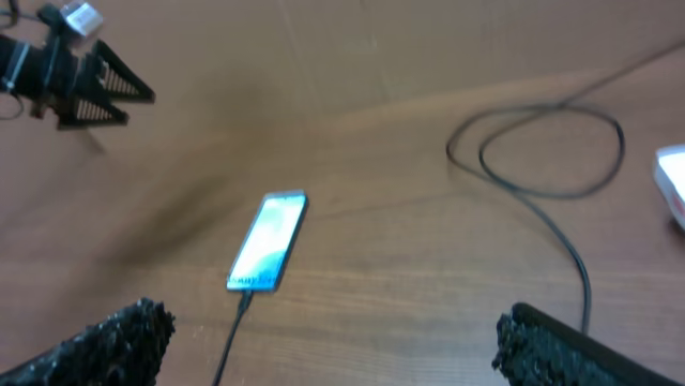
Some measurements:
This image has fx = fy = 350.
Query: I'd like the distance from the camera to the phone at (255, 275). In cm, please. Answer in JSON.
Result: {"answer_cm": 43.3}
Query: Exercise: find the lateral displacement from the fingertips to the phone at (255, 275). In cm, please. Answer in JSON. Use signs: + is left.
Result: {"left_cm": 10.7}
